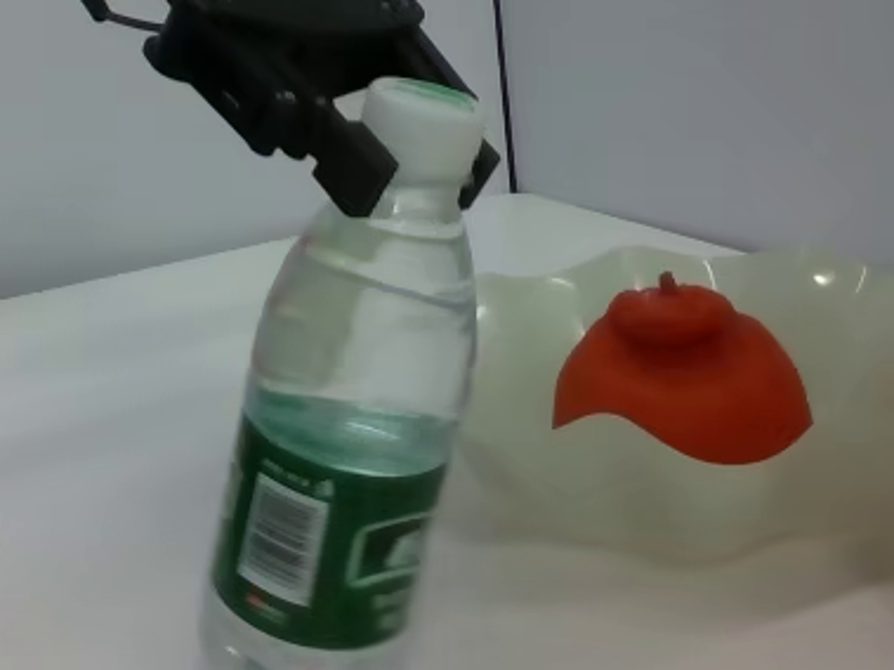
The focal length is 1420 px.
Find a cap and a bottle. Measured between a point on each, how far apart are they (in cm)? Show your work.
Cap: pixel (423, 114), depth ≈ 37.7 cm
Bottle: pixel (355, 487), depth ≈ 37.4 cm
Offset across the image ≈ 9.9 cm
Depth offset = 37.7 - 37.4 = 0.3 cm
Straight-line distance = sqrt(offset across the image^2 + depth offset^2) = sqrt(9.9^2 + 0.3^2) = 9.9 cm
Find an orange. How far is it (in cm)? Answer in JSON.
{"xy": [682, 376], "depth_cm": 50.3}
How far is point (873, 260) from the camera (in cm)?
73.2
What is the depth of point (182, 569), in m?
0.511
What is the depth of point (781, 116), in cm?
77.4
